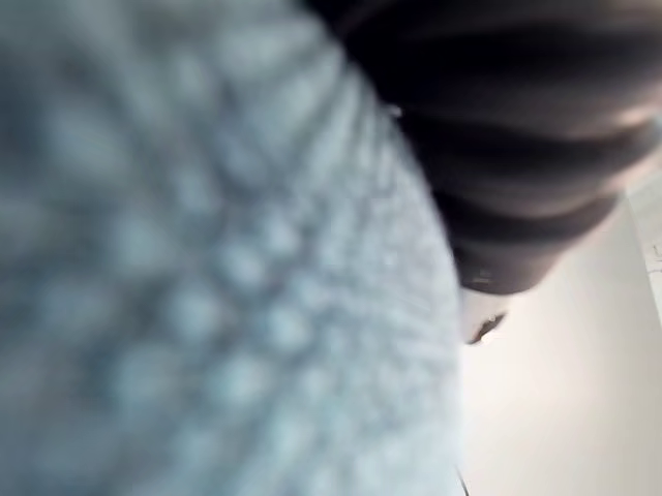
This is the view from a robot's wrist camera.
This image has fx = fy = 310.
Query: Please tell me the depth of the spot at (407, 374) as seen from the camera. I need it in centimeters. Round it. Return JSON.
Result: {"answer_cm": 9}
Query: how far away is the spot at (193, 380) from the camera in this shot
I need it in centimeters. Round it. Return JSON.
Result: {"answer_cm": 5}
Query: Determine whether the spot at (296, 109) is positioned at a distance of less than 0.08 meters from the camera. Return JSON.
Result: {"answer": true}
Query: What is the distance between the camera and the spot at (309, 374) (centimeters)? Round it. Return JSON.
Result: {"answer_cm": 7}
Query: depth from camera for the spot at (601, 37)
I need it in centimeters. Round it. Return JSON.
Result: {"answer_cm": 7}
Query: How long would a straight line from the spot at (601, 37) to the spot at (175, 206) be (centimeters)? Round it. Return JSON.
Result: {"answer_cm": 10}
